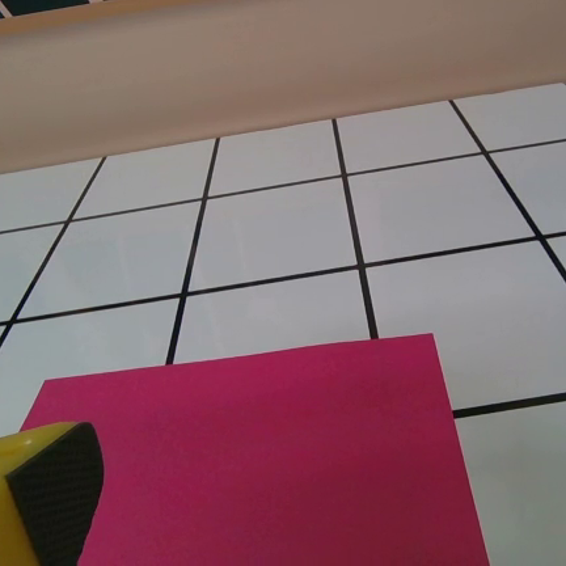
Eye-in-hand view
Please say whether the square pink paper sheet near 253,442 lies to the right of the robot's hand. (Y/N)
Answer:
N
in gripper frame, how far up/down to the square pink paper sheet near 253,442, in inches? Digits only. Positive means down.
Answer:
4
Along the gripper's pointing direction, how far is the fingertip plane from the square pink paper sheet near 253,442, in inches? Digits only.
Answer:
3
